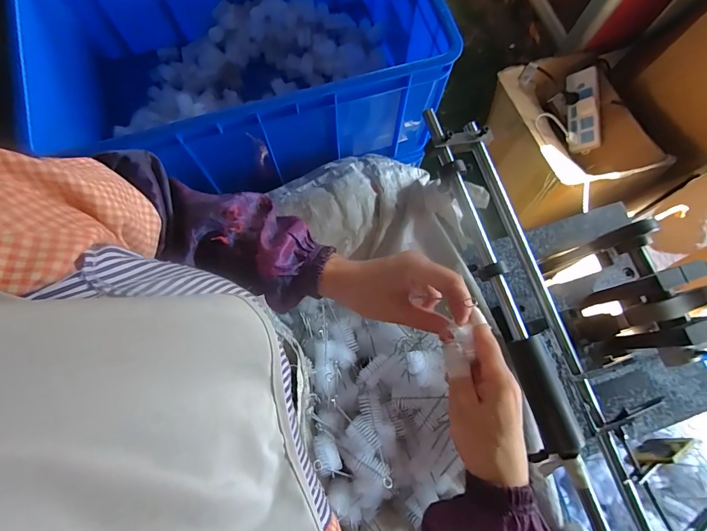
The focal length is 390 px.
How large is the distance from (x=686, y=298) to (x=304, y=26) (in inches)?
29.91

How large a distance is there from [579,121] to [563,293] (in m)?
0.80

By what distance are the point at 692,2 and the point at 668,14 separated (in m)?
0.06

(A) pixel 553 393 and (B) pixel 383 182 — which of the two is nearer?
(A) pixel 553 393

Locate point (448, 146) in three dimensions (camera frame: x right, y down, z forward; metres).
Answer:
(0.120, -0.150, 0.493)

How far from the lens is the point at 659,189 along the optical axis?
1006 mm

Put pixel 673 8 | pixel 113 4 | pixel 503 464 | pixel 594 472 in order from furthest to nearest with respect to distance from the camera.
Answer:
pixel 673 8 → pixel 113 4 → pixel 594 472 → pixel 503 464

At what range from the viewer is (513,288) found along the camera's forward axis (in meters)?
0.57

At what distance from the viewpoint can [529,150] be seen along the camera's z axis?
41.70 inches

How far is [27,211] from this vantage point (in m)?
0.20

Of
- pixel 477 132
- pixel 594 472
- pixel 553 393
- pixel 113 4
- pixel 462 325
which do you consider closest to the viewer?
pixel 462 325

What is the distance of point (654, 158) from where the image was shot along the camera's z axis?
100.1 centimetres

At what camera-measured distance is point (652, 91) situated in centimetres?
105.2

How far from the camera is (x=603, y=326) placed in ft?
1.60

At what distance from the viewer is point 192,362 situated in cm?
18.3

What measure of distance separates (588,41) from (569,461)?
121.6cm

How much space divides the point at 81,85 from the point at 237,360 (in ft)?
3.38

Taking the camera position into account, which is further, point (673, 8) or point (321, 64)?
point (673, 8)

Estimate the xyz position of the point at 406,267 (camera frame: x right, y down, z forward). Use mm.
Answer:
(46, 2, 342)

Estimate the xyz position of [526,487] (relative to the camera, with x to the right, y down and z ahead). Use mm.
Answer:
(122, 156, 276)

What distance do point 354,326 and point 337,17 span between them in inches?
25.29

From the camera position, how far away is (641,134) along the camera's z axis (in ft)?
3.37

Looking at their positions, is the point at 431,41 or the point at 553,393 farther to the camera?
the point at 431,41
